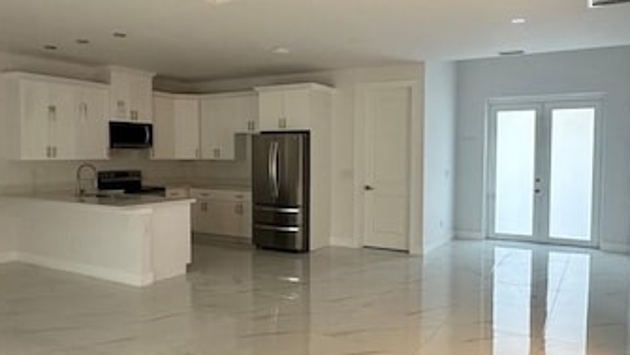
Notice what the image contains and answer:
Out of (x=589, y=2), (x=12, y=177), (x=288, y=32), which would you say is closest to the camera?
(x=589, y=2)

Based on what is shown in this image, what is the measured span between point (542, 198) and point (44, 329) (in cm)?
693

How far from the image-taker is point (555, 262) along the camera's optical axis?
664 cm

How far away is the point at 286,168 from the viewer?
726cm

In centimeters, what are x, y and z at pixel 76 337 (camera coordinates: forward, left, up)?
(401, 181, -122)

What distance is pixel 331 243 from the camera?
780 centimetres

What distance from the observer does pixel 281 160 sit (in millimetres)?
7283

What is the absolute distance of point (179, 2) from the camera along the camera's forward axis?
163 inches

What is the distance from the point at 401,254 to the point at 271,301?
2736 millimetres

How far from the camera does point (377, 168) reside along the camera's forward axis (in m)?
7.55

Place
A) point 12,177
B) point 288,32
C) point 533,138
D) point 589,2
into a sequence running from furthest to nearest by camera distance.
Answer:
point 533,138 → point 12,177 → point 288,32 → point 589,2

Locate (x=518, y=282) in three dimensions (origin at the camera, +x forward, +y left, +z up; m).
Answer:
(5.62, -2.26, -1.17)

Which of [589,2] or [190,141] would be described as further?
[190,141]

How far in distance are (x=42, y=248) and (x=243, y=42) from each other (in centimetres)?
358

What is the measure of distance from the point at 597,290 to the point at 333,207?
3749 mm

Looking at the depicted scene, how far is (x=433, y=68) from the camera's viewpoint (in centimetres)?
729

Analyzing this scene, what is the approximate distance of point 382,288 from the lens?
17.5ft

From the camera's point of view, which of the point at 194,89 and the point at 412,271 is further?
the point at 194,89

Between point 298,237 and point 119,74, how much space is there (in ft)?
11.3

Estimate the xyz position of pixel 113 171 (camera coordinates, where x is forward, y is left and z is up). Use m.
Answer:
(7.72, 2.94, 0.08)

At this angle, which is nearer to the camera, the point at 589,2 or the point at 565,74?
the point at 589,2

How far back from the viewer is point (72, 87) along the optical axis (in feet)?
22.5

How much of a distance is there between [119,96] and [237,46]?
8.28 ft
